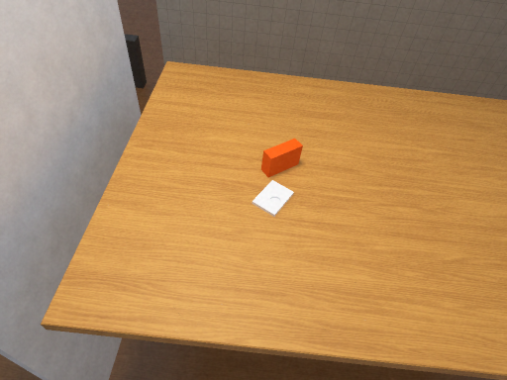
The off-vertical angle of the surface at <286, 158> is 1 degree.
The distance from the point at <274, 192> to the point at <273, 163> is 2.6 in.
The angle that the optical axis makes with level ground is 49 degrees.
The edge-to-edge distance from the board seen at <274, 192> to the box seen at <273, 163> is 0.6 in.
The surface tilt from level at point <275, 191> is 1 degree.
